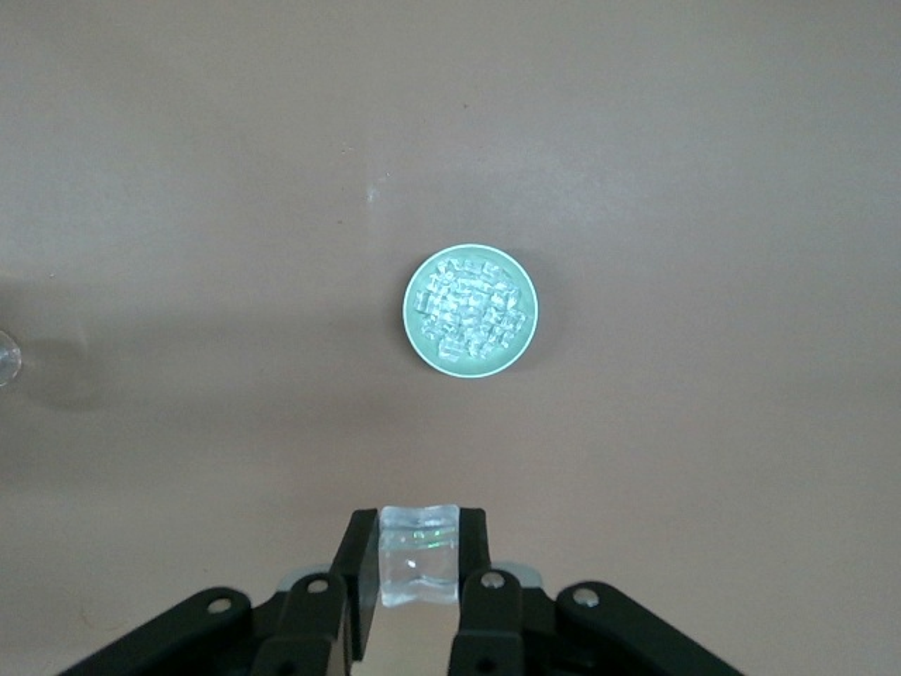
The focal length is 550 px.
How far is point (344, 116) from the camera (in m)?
0.561
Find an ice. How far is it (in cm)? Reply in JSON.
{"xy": [420, 535], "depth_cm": 15.2}
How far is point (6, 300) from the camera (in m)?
0.595
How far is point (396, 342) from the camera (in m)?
0.603
